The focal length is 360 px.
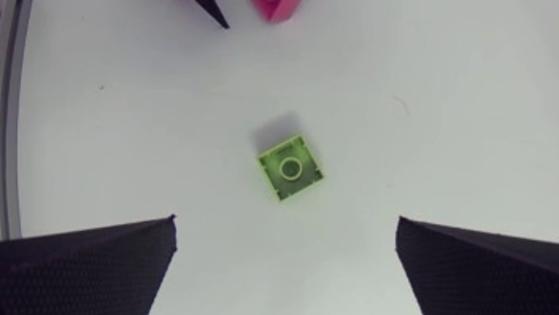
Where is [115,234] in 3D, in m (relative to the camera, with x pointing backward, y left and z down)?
(-0.070, 0.035, 0.017)

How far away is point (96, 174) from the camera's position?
0.808 ft

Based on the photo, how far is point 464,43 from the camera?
0.24 metres

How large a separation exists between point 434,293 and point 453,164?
0.570ft

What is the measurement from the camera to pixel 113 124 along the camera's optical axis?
0.25m

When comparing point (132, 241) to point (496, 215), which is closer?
point (132, 241)

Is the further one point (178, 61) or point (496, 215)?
point (178, 61)

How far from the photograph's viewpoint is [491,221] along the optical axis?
0.727 ft

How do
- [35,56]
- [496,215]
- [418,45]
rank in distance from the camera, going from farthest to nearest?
[35,56] → [418,45] → [496,215]

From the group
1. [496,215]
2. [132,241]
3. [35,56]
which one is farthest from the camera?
[35,56]

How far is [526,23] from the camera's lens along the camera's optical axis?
240 millimetres

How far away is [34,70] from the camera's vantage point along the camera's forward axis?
0.869 feet

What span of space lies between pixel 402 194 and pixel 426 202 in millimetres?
18

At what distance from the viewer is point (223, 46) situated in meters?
0.25

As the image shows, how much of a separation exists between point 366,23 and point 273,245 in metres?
0.17

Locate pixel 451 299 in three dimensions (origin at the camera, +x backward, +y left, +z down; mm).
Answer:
(-70, -38, 33)

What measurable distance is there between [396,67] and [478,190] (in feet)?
0.35

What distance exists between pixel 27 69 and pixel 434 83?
0.34 m

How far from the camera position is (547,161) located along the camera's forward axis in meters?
0.22

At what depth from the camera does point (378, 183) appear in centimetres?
23.2

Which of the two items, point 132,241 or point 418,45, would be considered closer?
point 132,241

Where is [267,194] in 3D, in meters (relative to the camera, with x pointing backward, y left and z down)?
(-0.236, 0.008, 0.024)

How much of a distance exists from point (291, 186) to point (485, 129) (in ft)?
0.48
